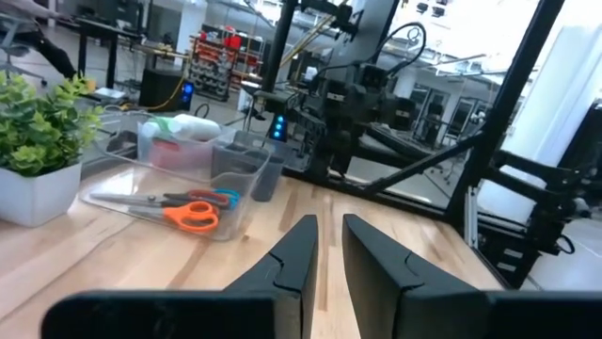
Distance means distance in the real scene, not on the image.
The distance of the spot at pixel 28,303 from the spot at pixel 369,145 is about 42.0 inches.
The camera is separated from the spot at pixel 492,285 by 20.3 inches.
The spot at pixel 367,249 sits 3.1 inches from the camera.
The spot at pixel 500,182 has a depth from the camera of 28.3 inches.
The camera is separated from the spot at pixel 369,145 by 46.5 inches.
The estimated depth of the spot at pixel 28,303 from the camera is 10.2 inches.
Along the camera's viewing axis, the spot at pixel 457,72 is 151.1 inches out.
